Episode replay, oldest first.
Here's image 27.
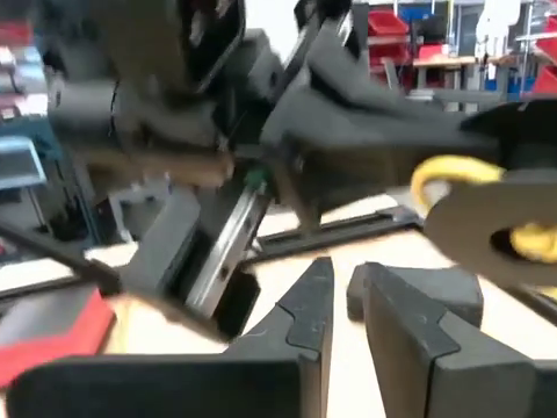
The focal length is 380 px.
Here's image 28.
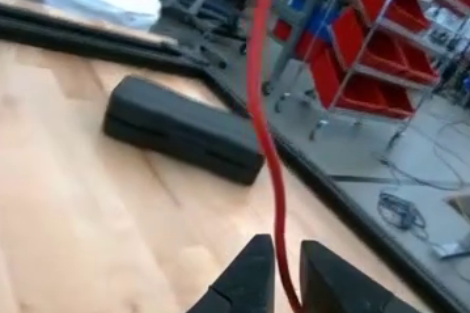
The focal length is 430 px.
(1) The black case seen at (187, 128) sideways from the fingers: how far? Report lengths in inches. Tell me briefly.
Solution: Roughly 2.7 inches left for the black case seen at (187, 128).
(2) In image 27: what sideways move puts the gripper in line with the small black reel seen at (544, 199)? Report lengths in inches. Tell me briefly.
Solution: Maybe 2.1 inches right.
